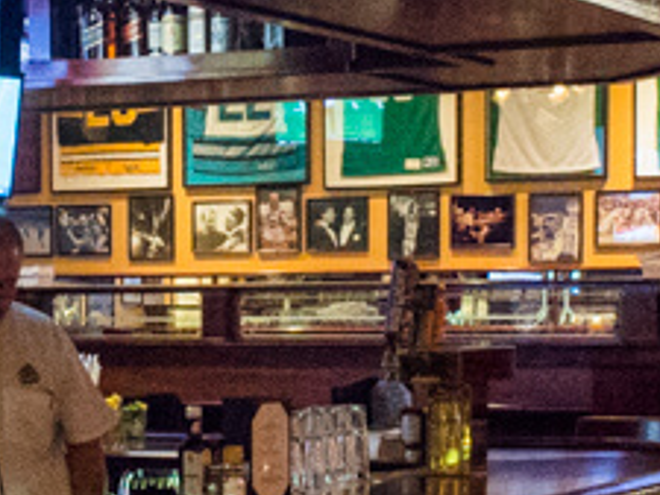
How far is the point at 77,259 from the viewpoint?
43.1 feet

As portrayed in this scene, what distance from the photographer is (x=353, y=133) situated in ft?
39.9

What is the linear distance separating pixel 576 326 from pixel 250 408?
405 centimetres

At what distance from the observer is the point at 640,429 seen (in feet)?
21.2

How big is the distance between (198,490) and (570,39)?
2.07 meters

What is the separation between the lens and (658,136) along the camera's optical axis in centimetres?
1156

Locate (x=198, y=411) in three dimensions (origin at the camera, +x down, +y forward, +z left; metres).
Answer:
(0.34, 3.73, 0.27)

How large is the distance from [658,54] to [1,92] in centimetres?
199

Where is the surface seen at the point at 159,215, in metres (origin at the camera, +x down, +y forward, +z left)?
(-0.22, 12.84, 1.19)

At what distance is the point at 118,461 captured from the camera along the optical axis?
20.4 feet

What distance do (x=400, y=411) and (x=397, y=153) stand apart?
24.4ft

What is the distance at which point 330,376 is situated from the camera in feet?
30.7

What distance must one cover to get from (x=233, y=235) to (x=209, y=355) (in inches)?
118

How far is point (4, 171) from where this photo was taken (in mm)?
5510

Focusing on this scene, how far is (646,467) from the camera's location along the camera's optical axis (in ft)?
16.7

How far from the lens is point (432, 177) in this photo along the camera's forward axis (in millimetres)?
12115

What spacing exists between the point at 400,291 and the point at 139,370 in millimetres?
5363

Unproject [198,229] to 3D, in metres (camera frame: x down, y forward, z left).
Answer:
(-0.12, 12.75, 0.92)
